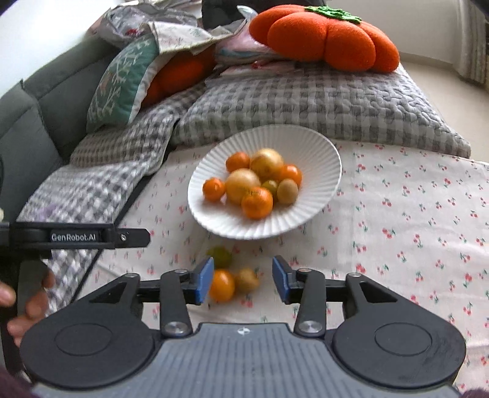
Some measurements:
The width across the orange fruit at (x=257, y=203) works out to 37 mm.
Out of the white ribbed plate and the orange fruit at (x=257, y=203), the one further from the camera is the white ribbed plate.
The distance of the white ribbed plate at (x=303, y=147) from the orange fruit at (x=257, y=203) is about 127 mm.
In camera coordinates, the cherry-print cloth has a depth of 233 mm.
